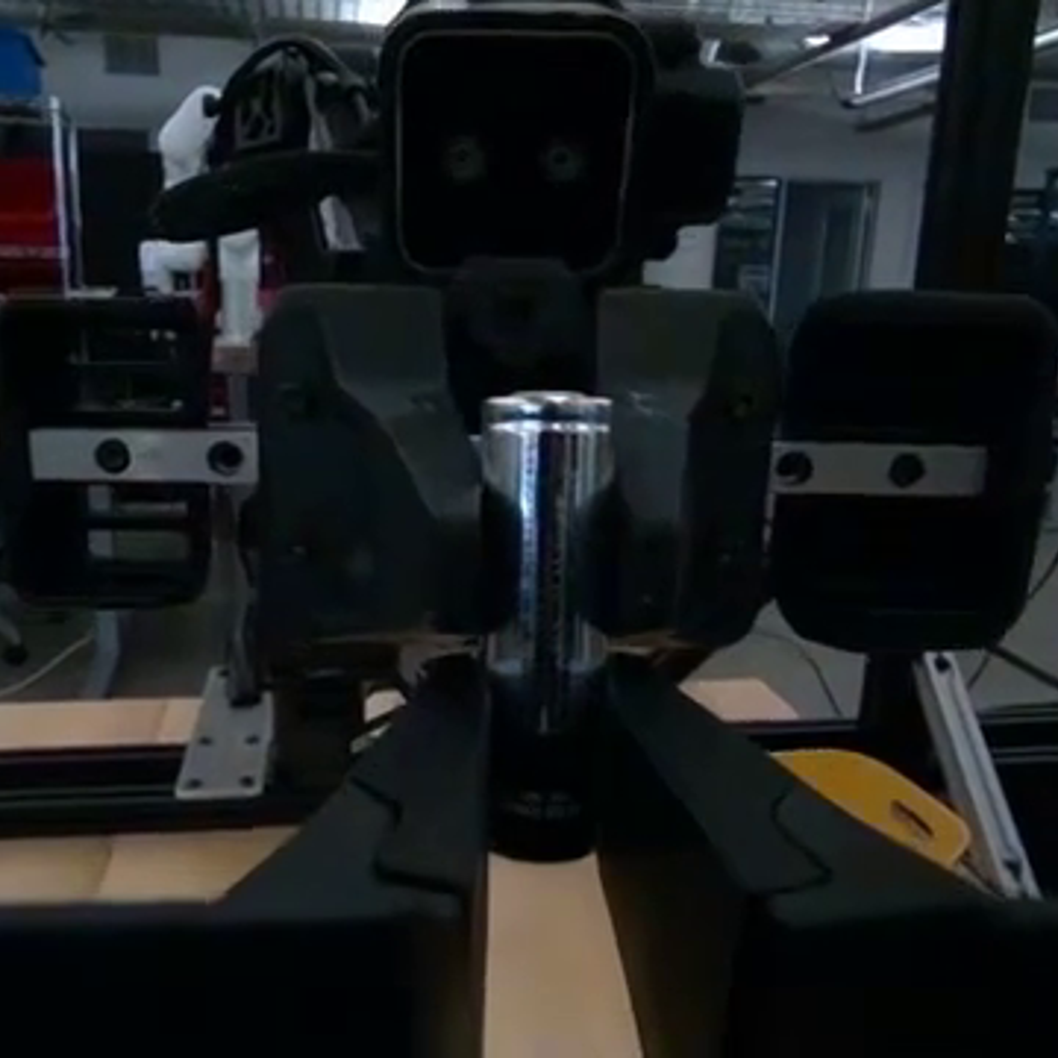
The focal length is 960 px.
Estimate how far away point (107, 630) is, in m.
2.894
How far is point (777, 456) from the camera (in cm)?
16.8
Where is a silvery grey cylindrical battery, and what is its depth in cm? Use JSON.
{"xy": [542, 427], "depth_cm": 9.5}
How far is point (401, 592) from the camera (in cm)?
10.5
